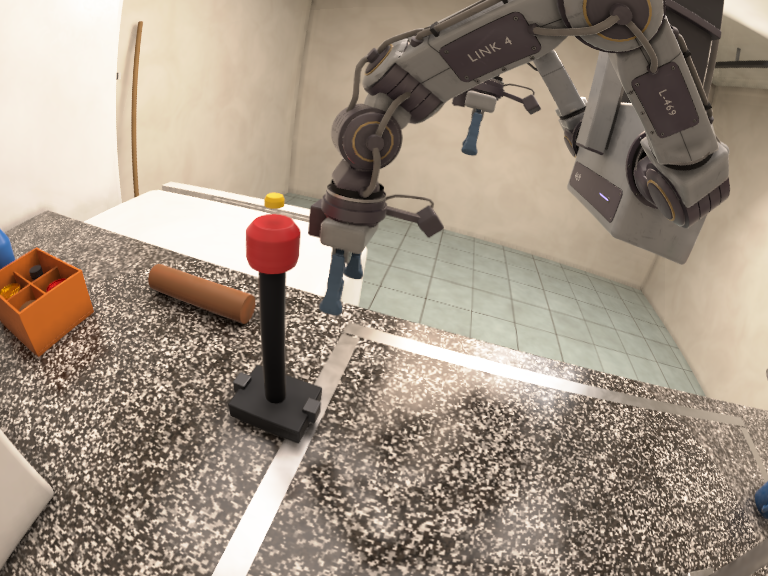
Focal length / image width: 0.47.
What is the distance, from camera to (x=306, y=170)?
380.8cm

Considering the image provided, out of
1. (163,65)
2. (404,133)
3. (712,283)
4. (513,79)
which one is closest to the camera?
(163,65)

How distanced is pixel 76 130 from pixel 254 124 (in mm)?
2134

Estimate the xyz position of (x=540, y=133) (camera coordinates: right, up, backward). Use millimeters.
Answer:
(1527, 1508, -3042)

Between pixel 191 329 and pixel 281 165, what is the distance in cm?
342.3

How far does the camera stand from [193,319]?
610mm

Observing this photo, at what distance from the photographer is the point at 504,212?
352.9 centimetres

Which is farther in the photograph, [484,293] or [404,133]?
[404,133]

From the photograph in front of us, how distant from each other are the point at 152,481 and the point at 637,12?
665 mm

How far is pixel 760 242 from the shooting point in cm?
166.4

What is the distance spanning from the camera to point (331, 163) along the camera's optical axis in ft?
12.158

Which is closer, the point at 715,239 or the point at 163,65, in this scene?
the point at 163,65

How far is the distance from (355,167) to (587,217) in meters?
3.744

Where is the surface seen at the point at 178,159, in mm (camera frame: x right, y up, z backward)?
(-1413, 883, -2073)

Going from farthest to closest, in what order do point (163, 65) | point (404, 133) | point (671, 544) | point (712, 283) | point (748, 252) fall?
1. point (404, 133)
2. point (712, 283)
3. point (748, 252)
4. point (163, 65)
5. point (671, 544)

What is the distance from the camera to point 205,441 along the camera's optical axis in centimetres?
41.2

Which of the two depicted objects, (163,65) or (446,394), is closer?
(446,394)

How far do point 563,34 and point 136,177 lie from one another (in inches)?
83.25

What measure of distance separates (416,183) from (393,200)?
12.51 inches

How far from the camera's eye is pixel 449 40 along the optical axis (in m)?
0.240

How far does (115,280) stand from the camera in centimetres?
65.2

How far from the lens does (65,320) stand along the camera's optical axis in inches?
18.93

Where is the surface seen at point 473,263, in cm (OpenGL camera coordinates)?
(81.5, 22.3, -318.4)
